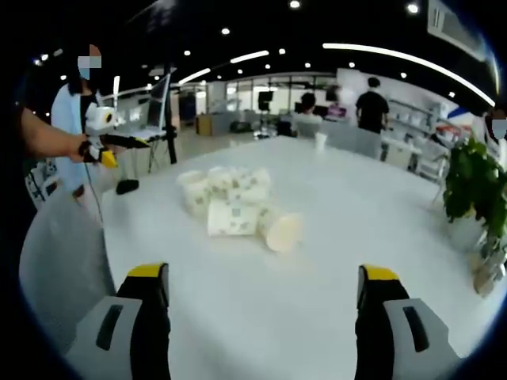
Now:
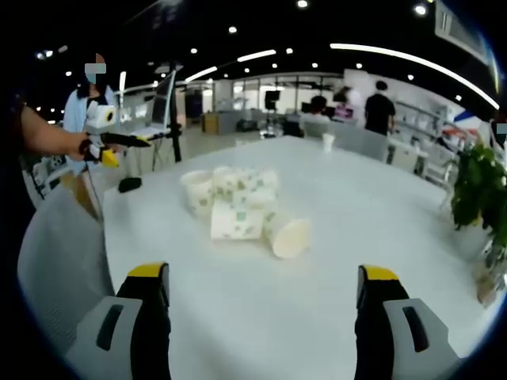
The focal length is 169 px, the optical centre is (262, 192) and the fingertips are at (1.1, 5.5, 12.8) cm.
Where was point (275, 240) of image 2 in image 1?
[269, 234]
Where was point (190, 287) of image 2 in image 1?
[189, 284]
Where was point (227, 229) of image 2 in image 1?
[223, 225]
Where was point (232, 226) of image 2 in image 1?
[228, 222]
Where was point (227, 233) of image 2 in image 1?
[223, 229]
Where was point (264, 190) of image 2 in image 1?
[258, 188]
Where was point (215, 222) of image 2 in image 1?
[211, 220]
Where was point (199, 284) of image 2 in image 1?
[197, 280]
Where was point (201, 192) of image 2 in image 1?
[197, 191]
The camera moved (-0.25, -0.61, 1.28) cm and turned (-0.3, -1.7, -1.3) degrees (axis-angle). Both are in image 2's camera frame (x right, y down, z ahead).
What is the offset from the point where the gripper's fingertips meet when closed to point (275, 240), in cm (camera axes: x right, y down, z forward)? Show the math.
Same point in image 1: (269, 234)
Lens distortion: small
Corrected for the turn = (269, 234) rotated by (0.3, 1.7, 1.3) degrees = (273, 233)
Disparity in y = 233 - 240 = -7 px, too small to triangulate
Depth ≈ 24.2 cm
Right of the camera ≈ 2.0 cm
Down from the camera ≈ 7.0 cm
Offset = (right, down, depth) - fingertips = (2.0, 7.0, 24.2) - (1.1, 5.5, 12.8) = (0.9, 1.5, 11.4) cm
Between the fingers? no
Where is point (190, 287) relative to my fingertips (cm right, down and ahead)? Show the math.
Same point in image 1: (189, 284)
Lens distortion: too large to triangulate
Depth ≈ 20.1 cm
Right of the camera ≈ -10.5 cm
Down from the camera ≈ 13.9 cm
Offset = (right, down, depth) - fingertips = (-10.5, 13.9, 20.1) - (1.1, 5.5, 12.8) = (-11.6, 8.4, 7.3) cm
Between the fingers? no
